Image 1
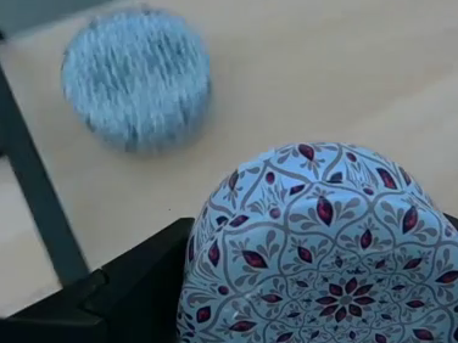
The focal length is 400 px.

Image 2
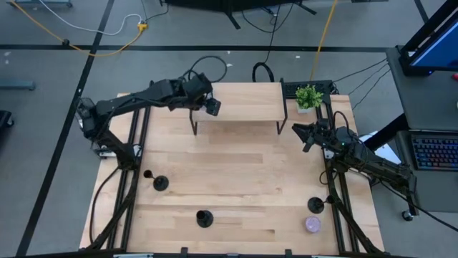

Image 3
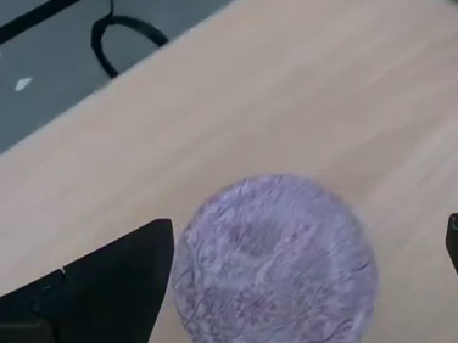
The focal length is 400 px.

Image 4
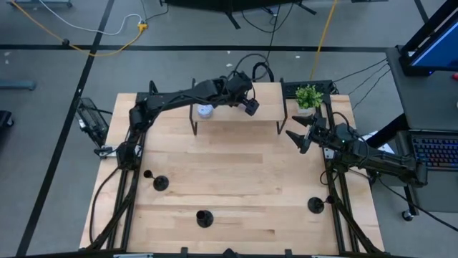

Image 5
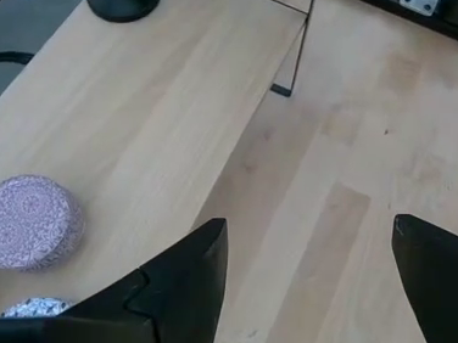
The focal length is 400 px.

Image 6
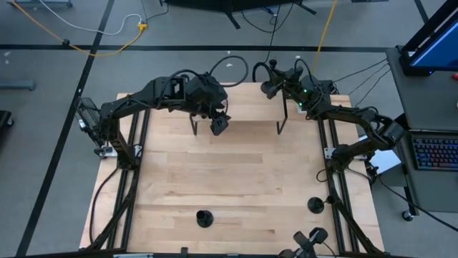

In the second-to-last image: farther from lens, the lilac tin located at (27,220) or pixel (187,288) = lilac tin located at (27,220)
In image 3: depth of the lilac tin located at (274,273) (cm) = 11.8
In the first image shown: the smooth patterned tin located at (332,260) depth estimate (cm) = 6.8
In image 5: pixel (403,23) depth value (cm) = 54.8
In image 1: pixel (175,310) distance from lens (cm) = 8.7
